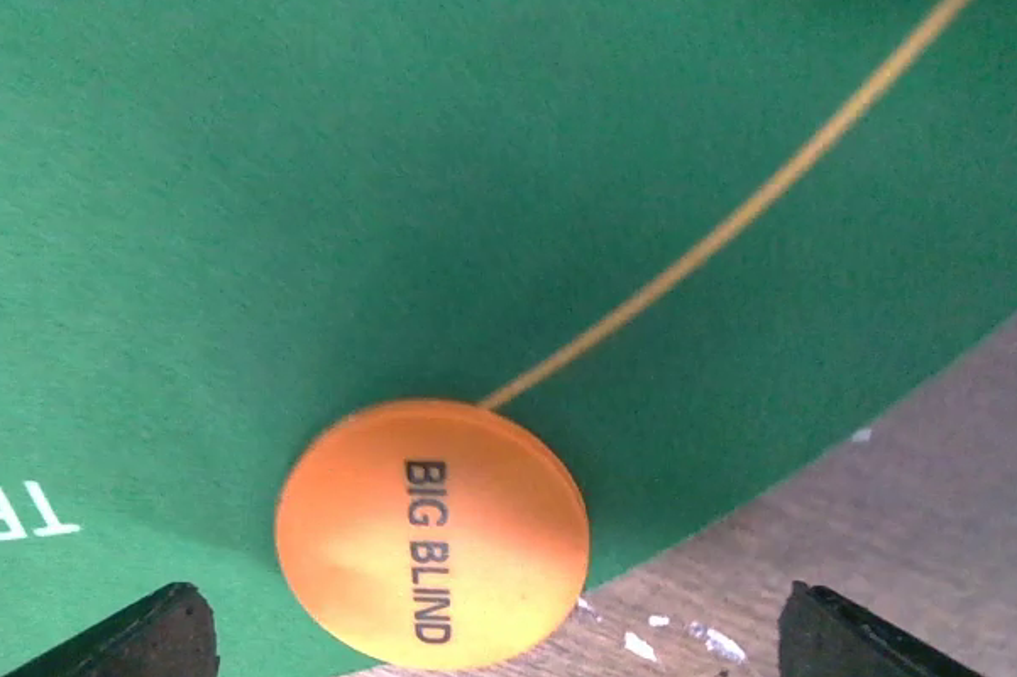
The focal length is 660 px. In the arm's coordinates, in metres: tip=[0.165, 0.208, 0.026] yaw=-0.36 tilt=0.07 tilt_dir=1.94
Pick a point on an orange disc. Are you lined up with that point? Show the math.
Orange disc: pixel (432, 523)
Spot straight below the gripper: (500, 595)
Error right in the image ≈ -0.010 m
Error up in the image ≈ 0.012 m
Image right, in the arm's axes = (cos(yaw), sin(yaw)) = (cos(-0.36), sin(-0.36)) = (0.936, -0.352)
Image up, in the arm's axes = (-sin(yaw), cos(yaw)) = (0.352, 0.936)
Move = error right * image right + error up * image up = -0.010 * (0.936, -0.352) + 0.012 * (0.352, 0.936) = (-0.005, 0.015) m
Goal = tip + move = (0.165, 0.208) + (-0.005, 0.015) = (0.160, 0.223) m
Distance to move = sqrt((-0.005)^2 + 0.015^2) = 0.016 m
Lined up (within 0.02 m)? 0.016 < 0.02, so yes
